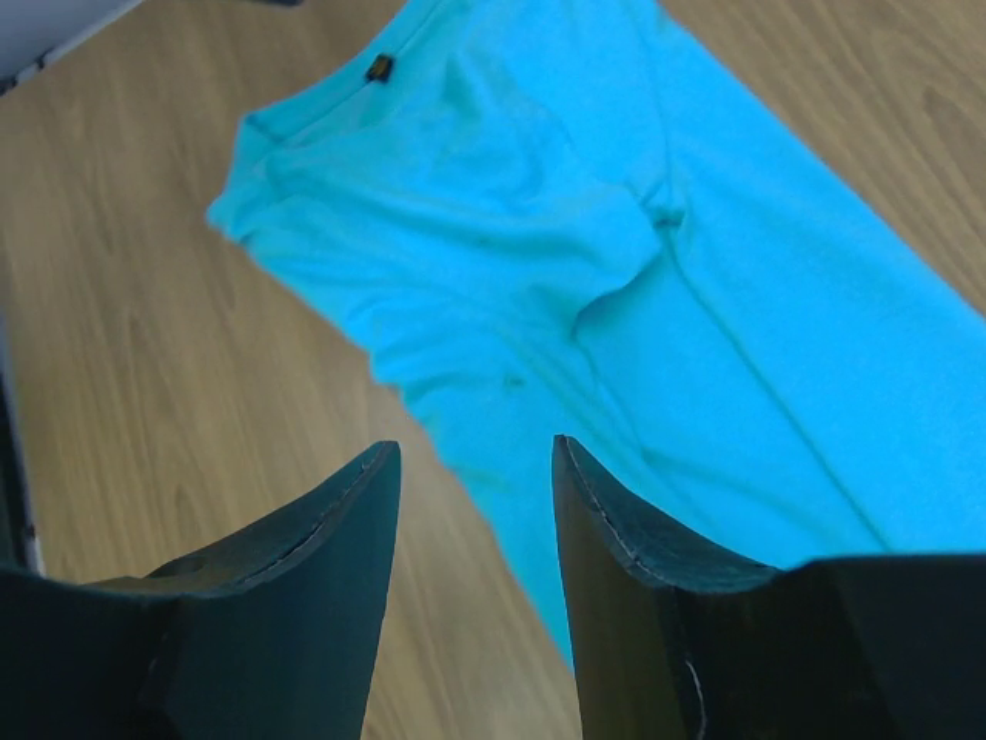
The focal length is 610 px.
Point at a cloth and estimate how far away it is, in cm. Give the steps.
Pixel: (566, 235)
Edge pixels: (449, 466), (819, 164)
Size in pixels = sqrt((819 - 449)^2 + (466 - 164)^2) = 478 px
True size: about 23.0 cm
Distance from the camera = focal length * true size / size in pixels = 610 * 23.0 / 478 = 29.4 cm
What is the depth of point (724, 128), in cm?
30.3
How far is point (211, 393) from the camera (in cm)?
36.5
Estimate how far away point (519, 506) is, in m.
0.290
